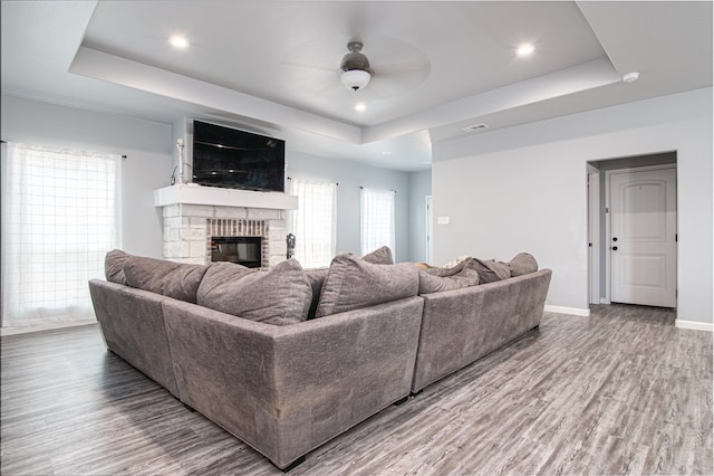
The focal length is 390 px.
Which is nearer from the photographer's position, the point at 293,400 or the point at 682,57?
the point at 293,400

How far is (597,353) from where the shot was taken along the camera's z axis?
3156 millimetres

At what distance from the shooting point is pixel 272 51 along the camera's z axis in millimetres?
3701

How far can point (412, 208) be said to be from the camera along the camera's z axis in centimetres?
895

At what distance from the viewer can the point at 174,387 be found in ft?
7.46

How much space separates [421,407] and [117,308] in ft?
6.98

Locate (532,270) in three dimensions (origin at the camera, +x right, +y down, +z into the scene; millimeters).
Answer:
(1643, 308, 3637)

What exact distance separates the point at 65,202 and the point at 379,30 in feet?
11.8

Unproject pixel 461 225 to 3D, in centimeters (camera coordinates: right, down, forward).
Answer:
(155, -19, 577)

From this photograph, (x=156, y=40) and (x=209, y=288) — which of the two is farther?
(x=156, y=40)

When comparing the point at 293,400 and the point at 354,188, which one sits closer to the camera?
the point at 293,400

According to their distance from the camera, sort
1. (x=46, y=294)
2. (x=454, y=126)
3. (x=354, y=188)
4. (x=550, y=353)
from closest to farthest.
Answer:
(x=550, y=353) → (x=46, y=294) → (x=454, y=126) → (x=354, y=188)

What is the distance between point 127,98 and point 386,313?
12.6 ft

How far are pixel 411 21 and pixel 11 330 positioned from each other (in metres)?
4.58

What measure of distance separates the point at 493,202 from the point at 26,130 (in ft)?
17.9

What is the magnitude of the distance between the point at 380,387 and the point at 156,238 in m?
4.05

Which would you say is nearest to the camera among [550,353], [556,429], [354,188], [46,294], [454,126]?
[556,429]

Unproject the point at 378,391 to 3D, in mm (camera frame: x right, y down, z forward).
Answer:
(113, 798, 2023)

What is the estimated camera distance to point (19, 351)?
0.92 meters

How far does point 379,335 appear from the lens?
6.40ft

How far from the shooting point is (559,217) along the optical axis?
190 inches

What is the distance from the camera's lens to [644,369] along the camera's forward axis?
2.80 metres

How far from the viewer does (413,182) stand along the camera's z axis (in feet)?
29.2
